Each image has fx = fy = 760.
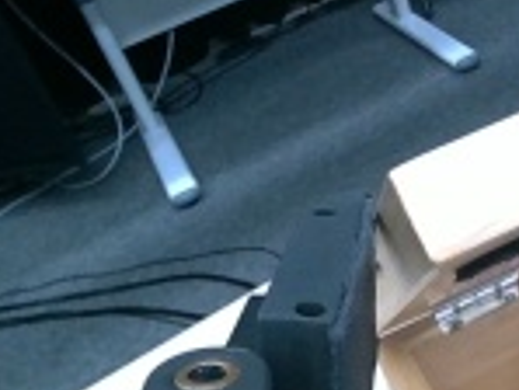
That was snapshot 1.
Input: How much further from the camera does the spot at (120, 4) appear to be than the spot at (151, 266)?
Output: 0.34 metres
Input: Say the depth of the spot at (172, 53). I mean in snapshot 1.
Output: 2.29 metres
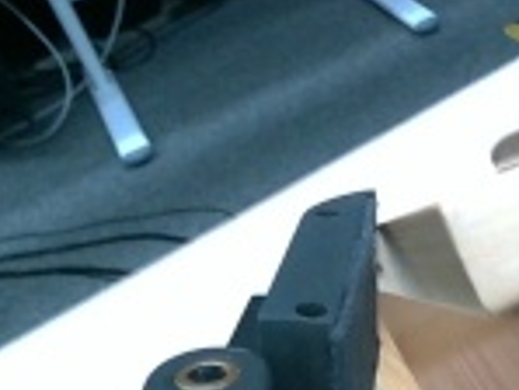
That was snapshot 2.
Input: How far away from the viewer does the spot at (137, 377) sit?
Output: 0.39 metres
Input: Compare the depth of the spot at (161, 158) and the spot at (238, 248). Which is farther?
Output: the spot at (161, 158)
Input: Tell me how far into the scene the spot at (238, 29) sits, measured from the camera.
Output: 2.16 metres
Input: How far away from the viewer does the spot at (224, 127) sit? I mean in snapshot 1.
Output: 2.02 metres
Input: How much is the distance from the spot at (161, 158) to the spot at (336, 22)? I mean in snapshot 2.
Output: 0.62 metres
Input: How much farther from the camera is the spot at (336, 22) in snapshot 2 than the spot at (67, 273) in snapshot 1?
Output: 0.31 metres
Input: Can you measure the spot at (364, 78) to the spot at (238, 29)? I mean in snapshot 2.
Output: 0.53 metres
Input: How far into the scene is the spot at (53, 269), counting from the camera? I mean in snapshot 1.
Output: 1.75 metres
